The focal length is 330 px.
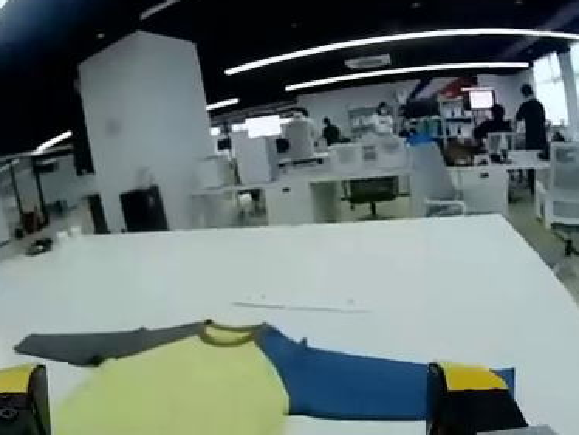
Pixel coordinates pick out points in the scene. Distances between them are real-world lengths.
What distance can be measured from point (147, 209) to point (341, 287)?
8.538 feet

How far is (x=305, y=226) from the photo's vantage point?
4.058 feet

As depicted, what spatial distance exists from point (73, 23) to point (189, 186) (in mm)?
2179

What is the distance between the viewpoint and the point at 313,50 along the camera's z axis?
4.711m

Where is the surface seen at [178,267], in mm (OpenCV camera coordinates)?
(-349, 158, 991)

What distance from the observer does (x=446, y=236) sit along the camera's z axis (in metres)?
0.911

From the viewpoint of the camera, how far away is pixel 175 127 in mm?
3265

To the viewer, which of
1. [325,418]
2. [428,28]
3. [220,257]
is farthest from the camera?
[428,28]

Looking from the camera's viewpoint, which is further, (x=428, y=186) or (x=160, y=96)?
(x=160, y=96)

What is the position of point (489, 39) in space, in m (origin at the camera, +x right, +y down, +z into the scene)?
(3.919, -3.283, 4.647)

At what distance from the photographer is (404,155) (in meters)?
2.442

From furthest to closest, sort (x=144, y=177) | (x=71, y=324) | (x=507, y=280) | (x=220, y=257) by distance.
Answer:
(x=144, y=177) → (x=220, y=257) → (x=71, y=324) → (x=507, y=280)

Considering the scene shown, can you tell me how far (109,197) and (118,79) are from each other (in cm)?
132.6

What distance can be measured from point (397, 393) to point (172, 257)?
0.904 m

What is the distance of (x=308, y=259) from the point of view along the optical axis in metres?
0.910

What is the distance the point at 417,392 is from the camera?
36.6cm

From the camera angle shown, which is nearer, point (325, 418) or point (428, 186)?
point (325, 418)

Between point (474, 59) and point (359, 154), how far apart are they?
184.20 inches

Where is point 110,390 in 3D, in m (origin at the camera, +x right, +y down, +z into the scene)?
(-0.274, 0.279, 0.411)

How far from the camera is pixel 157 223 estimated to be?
2.960m

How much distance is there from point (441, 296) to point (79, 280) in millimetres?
1083

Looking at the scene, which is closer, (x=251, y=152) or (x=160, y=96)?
(x=251, y=152)

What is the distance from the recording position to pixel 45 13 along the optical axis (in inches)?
75.52
